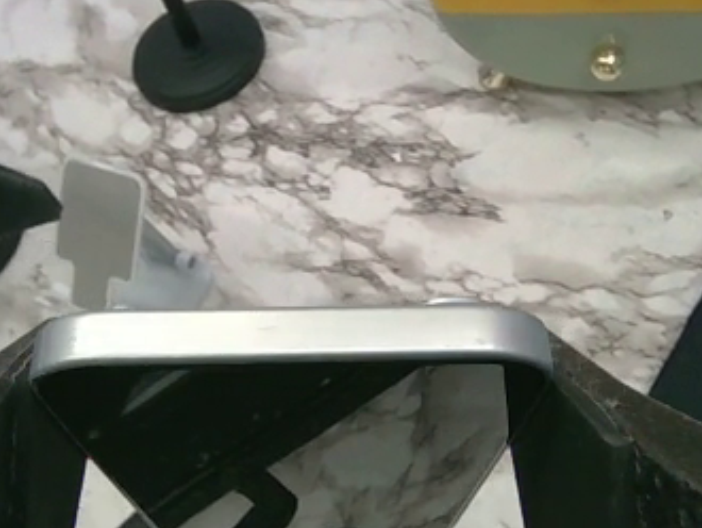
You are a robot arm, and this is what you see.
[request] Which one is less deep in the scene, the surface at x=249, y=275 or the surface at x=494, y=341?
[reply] The surface at x=494, y=341
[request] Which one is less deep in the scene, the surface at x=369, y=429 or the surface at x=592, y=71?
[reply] The surface at x=369, y=429
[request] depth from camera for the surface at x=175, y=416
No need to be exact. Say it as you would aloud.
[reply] Twelve centimetres
